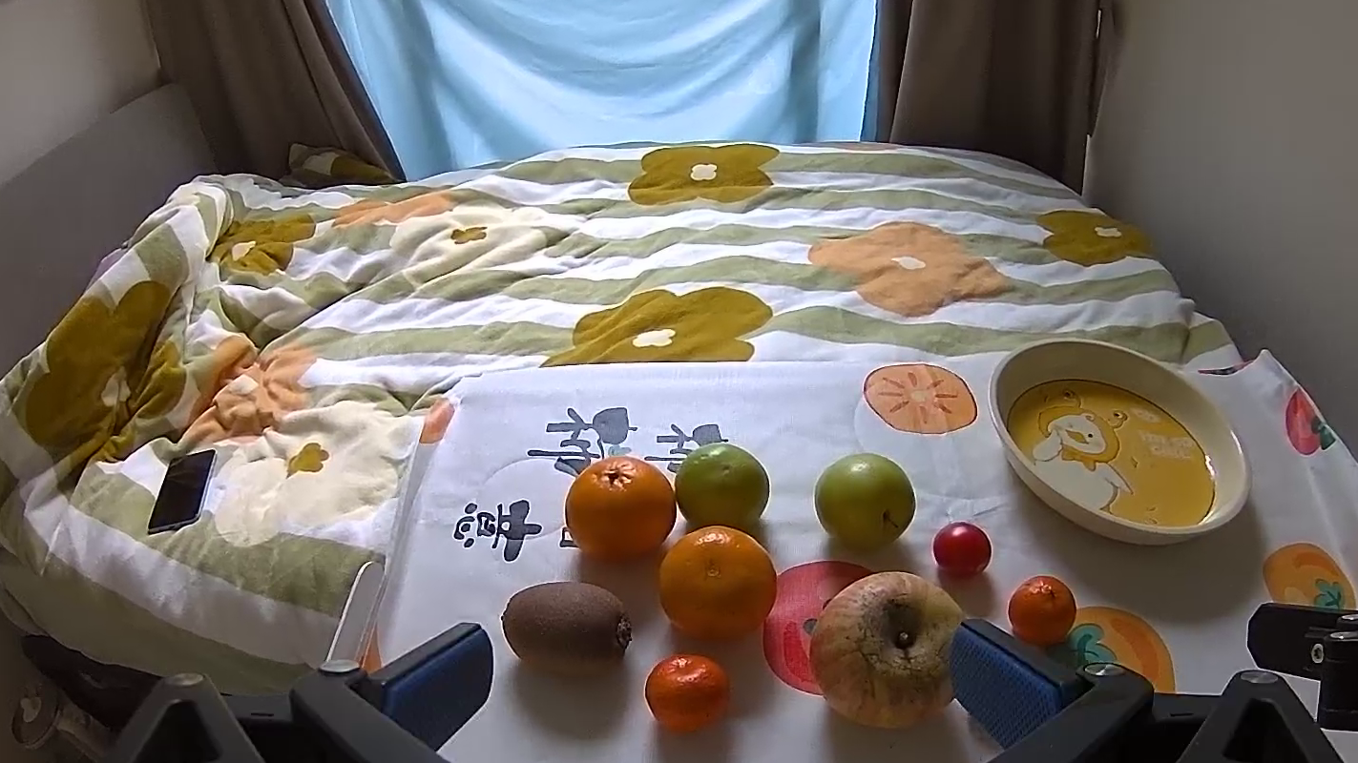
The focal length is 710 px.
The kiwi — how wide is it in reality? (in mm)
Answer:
Approximately 45mm.
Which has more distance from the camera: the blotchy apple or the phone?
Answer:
The phone.
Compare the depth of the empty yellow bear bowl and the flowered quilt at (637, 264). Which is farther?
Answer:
The flowered quilt.
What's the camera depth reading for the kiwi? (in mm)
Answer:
Approximately 321mm.
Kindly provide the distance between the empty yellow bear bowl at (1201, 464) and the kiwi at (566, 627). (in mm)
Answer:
Approximately 431mm.
